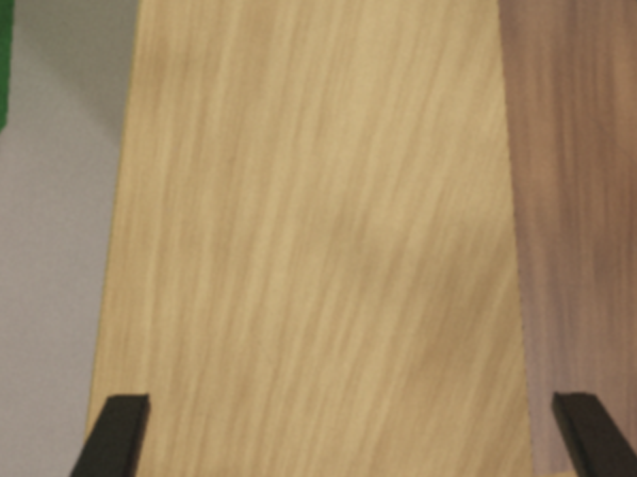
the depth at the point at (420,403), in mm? 469
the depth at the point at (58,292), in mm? 1300
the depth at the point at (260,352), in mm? 448
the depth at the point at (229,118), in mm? 382
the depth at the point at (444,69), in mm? 374
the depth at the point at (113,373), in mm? 451
